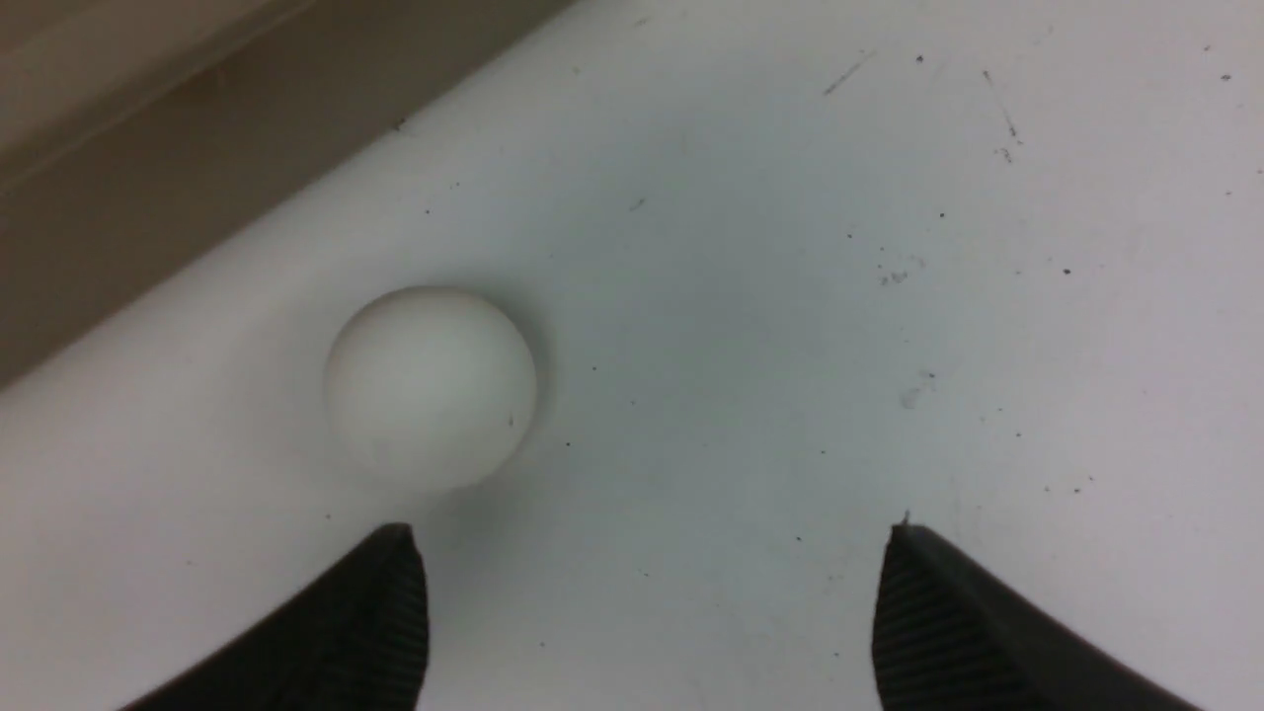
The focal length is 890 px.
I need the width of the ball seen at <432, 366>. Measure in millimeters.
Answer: About 38 millimeters.
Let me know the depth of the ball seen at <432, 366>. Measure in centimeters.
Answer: About 15.5 centimeters.
